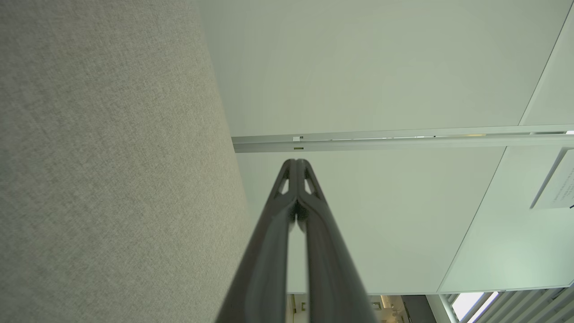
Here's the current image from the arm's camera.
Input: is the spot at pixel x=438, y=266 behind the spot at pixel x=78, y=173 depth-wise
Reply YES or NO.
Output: YES
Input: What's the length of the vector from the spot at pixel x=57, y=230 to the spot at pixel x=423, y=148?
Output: 82.8 centimetres
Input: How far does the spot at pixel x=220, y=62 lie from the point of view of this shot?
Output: 63.6 centimetres
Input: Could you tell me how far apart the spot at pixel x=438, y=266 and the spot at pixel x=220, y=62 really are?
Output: 126.4 centimetres
